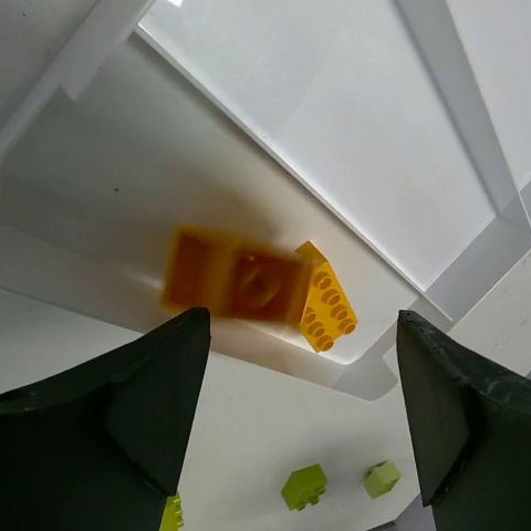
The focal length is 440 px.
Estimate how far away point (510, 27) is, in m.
0.213
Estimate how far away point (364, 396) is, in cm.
30.0
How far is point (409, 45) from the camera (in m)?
0.188
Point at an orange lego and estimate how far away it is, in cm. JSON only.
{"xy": [238, 277], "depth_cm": 17.2}
